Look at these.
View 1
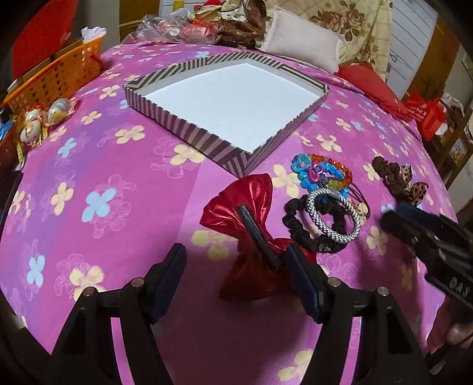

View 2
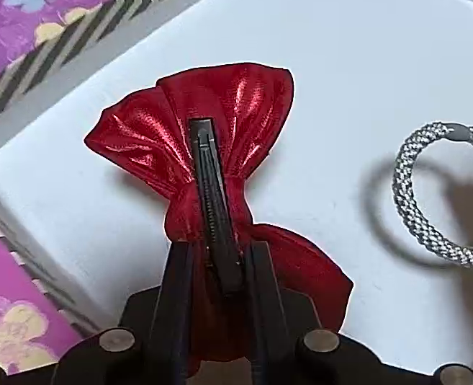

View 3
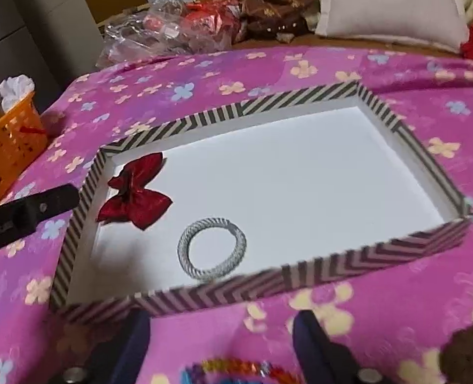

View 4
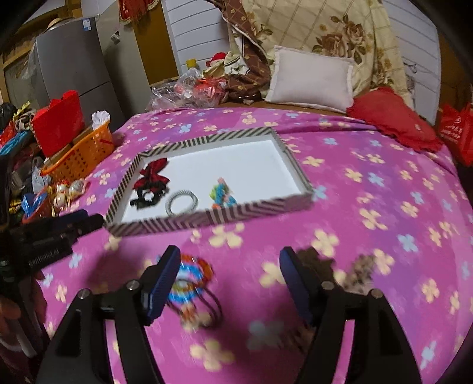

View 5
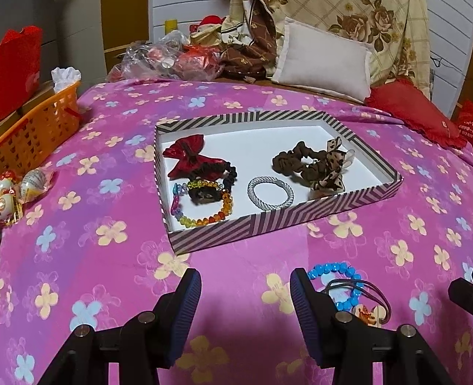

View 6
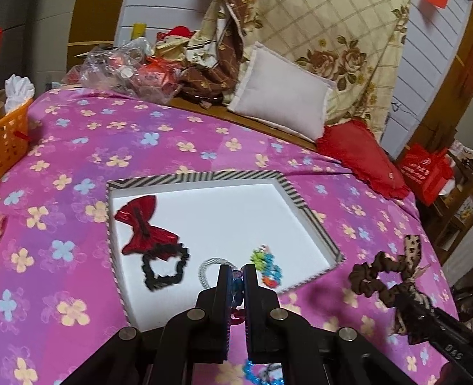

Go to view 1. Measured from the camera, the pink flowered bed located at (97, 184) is 15 cm away.
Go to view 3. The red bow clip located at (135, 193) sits 30 cm from the camera.
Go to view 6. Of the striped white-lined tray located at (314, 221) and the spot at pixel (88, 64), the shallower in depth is the striped white-lined tray located at (314, 221).
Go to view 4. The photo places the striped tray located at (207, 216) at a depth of 24 cm.
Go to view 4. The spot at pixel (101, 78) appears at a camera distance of 89 cm.
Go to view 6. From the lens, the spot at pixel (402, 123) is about 102 cm away.
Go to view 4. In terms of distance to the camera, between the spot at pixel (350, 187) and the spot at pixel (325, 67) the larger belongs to the spot at pixel (325, 67).
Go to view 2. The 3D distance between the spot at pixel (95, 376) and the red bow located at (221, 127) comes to 9 cm.
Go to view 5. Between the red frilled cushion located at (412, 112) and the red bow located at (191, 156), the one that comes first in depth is the red bow.
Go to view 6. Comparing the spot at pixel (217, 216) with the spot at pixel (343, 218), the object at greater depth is the spot at pixel (343, 218).
